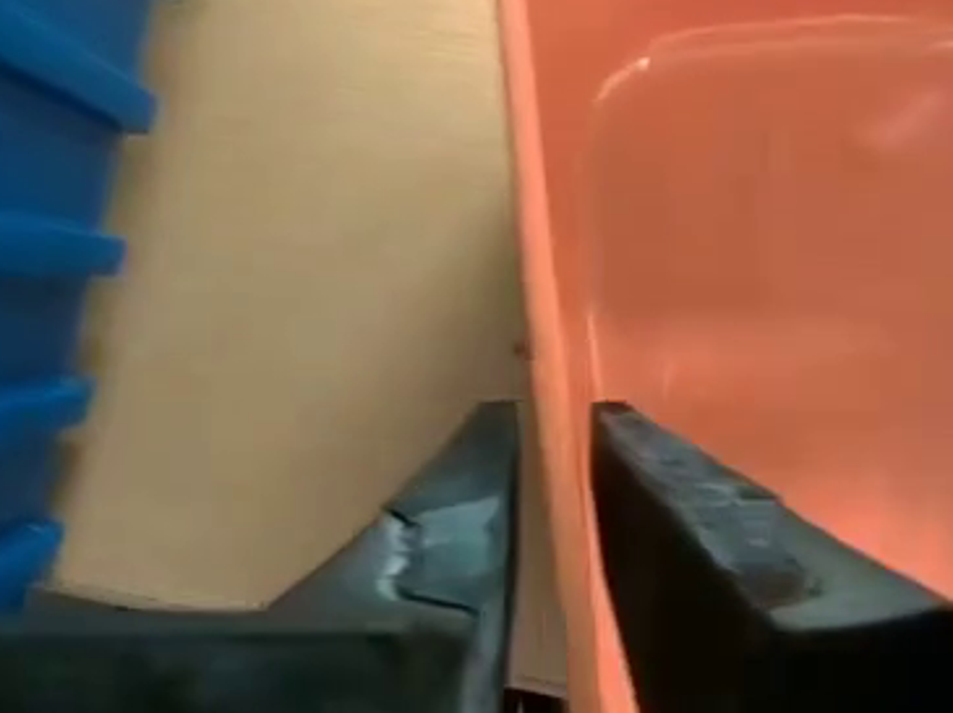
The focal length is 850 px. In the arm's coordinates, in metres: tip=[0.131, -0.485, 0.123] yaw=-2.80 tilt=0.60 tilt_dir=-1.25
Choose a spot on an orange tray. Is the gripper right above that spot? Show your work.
Orange tray: pixel (881, 288)
Going straight down, the gripper lands at: (515, 461)
Error right in the image ≈ 0.087 m
Error up in the image ≈ 0.040 m
Image right, in the arm's axes = (cos(yaw), sin(yaw)) = (cos(-2.80), sin(-2.80)) = (-0.942, -0.335)
Image up, in the arm's axes = (-sin(yaw), cos(yaw)) = (0.335, -0.942)
Move = error right × image right + error up × image up = 0.087 × (-0.942, -0.335) + 0.040 × (0.335, -0.942) = (-0.069, -0.067) m
Target = tip + move = (0.131, -0.485) + (-0.069, -0.067) = (0.062, -0.552) m
Length of the move = √((-0.069)² + (-0.067)²) = 0.096 m
Lined up (within 0.02 m)? 0.096 ≥ 0.02, so no
